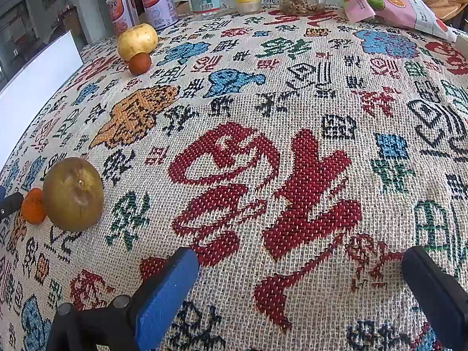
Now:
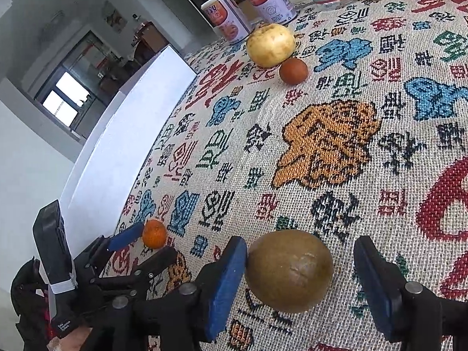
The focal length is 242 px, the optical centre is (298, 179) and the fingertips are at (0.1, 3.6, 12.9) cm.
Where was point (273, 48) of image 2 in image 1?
[135, 44]
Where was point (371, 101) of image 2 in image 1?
[178, 86]
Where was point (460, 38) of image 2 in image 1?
[287, 43]
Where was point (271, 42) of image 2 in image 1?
[135, 38]
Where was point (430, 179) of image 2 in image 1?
[191, 138]
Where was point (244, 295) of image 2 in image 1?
[49, 231]
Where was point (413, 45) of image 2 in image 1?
[241, 47]
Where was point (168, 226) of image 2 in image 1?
[22, 185]
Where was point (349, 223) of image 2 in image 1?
[123, 171]
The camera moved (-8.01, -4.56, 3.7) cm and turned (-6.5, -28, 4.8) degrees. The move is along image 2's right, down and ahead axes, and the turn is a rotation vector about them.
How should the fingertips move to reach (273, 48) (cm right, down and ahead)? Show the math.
Same point in image 1: (135, 44)
Lens distortion: too large to triangulate
Estimated depth: about 26.9 cm
Right of the camera: about -3.1 cm
Down from the camera: about -16.4 cm
From the fingertips = (right, down, depth) - fingertips = (-3.1, -16.4, 26.9) - (0.1, 3.6, 12.9) = (-3.2, -20.0, 14.0) cm
Between the fingers? no
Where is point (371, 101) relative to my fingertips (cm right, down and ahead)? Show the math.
Same point in image 1: (178, 86)
Lens distortion: too large to triangulate
Estimated depth: about 18.9 cm
Right of the camera: about 6.1 cm
Down from the camera: about -6.5 cm
From the fingertips = (right, down, depth) - fingertips = (6.1, -6.5, 18.9) - (0.1, 3.6, 12.9) = (6.0, -10.1, 6.0) cm
Between the fingers? no
